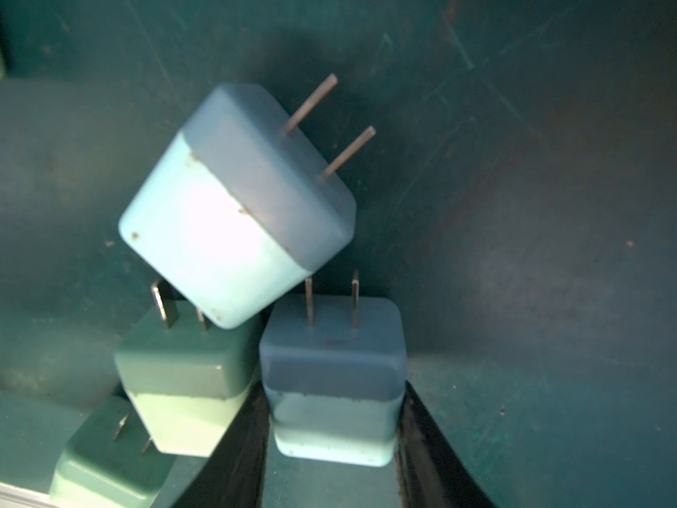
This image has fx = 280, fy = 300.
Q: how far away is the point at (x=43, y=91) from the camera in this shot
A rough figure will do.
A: 8 cm
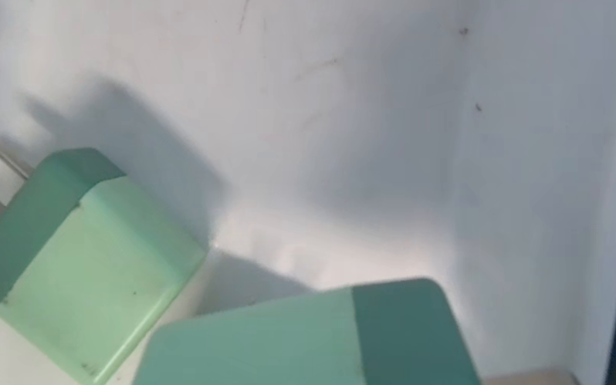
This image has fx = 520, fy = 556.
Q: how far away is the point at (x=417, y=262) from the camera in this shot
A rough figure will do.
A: 15 cm
